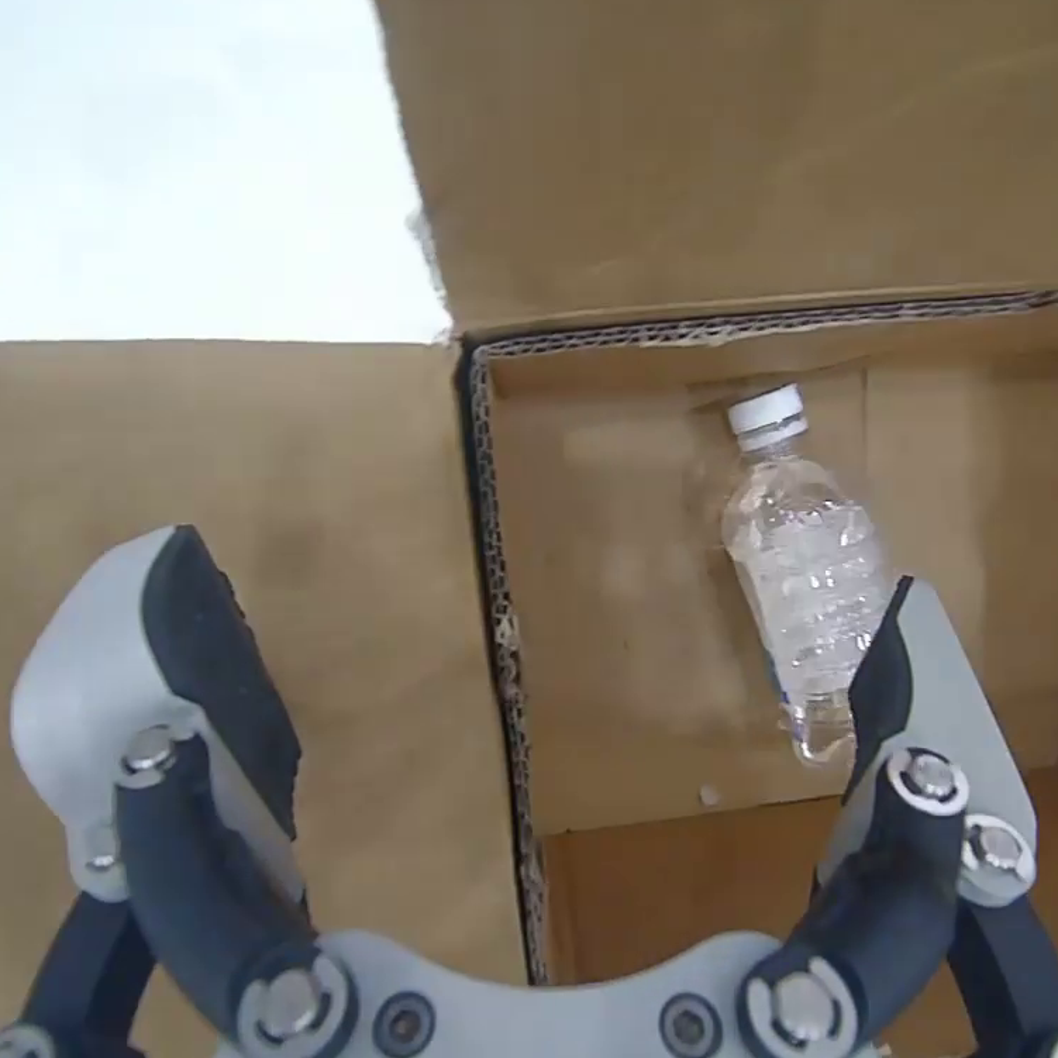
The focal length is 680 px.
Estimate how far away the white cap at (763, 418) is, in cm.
27.9
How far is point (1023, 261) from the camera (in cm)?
14.6
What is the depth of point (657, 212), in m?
0.117
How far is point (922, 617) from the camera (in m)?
0.108
